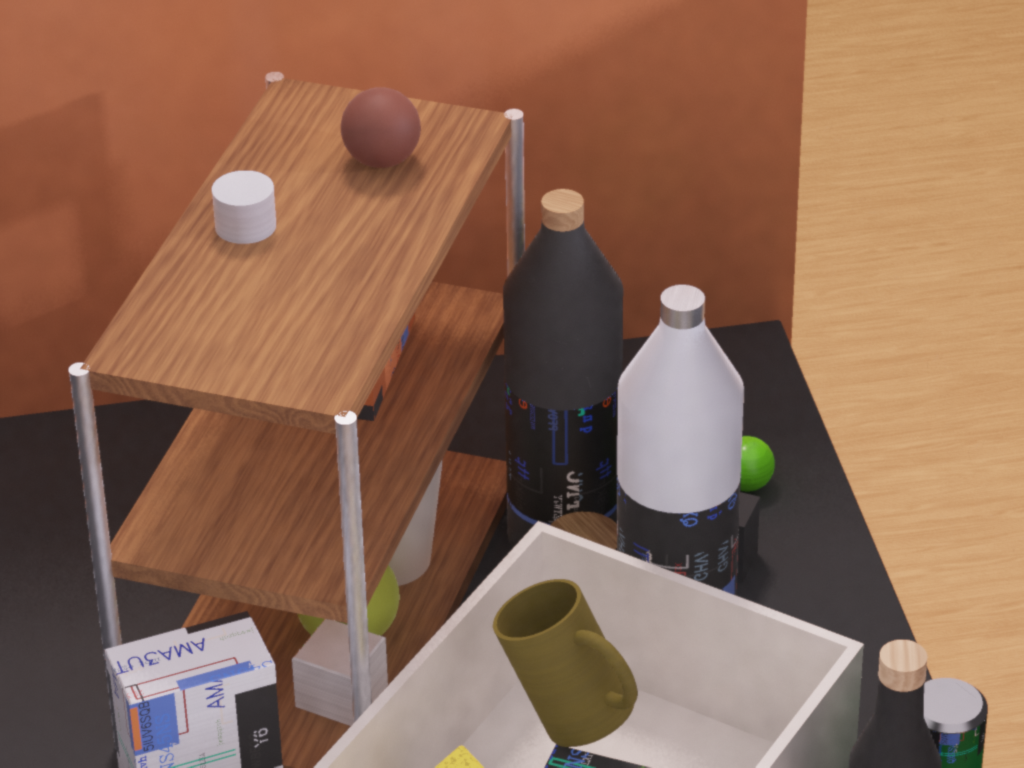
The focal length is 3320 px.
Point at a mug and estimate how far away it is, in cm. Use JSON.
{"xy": [565, 663], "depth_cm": 223.2}
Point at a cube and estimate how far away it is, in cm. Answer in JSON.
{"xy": [332, 672], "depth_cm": 234.8}
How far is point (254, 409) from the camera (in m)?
2.15
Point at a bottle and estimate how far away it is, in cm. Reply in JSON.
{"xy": [681, 448], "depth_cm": 230.2}
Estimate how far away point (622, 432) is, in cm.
233.0
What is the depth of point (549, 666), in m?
2.23
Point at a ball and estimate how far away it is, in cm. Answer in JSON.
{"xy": [380, 127], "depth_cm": 231.2}
